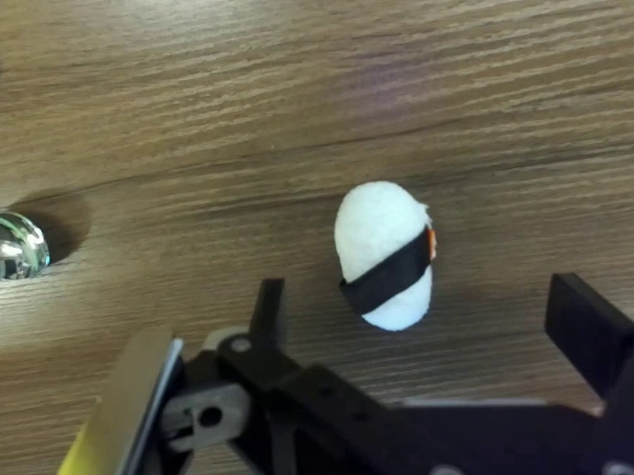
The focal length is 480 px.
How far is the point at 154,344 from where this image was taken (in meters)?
0.11

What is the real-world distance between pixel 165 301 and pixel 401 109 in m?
0.14

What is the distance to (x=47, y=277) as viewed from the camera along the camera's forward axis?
0.23 metres

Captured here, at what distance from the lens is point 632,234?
0.667 feet

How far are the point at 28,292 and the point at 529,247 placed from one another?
233 mm

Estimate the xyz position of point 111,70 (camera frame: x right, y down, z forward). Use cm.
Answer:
(-8.2, -6.7, 19.8)

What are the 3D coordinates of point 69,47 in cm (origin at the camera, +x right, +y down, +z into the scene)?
(-9.7, -7.5, 19.6)

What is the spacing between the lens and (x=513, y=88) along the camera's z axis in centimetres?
18.7

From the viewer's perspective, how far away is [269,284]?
15.0 centimetres

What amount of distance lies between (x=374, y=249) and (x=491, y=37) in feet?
0.30

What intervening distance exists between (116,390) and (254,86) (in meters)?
0.13

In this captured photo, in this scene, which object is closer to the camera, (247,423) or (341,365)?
(247,423)

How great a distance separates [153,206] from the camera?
0.22m

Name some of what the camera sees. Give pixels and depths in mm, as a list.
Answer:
- tabletop (209, 119): 201 mm

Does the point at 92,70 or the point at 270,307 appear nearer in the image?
the point at 270,307

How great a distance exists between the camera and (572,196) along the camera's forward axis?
0.20 meters

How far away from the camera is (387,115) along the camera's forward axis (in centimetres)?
19.5
